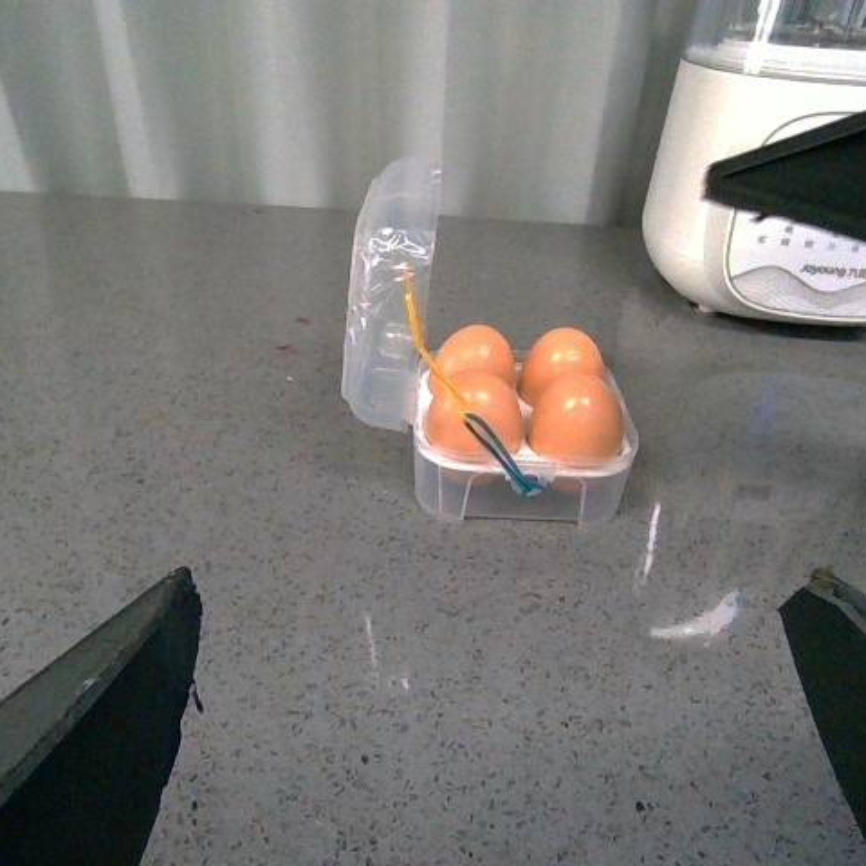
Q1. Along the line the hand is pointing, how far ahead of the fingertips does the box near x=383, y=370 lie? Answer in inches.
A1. 7.8 in

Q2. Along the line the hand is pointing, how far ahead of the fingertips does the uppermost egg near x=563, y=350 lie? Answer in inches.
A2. 9.8 in

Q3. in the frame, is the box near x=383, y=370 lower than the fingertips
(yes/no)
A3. no

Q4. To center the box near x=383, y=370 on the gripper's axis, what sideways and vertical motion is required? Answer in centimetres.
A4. left 2.7 cm, down 5.4 cm

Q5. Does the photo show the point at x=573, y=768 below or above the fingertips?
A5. below

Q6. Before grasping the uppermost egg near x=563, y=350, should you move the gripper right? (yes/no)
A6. yes

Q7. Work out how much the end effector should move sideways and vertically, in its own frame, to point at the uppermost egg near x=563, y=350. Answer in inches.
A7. right 2.3 in, down 2.6 in

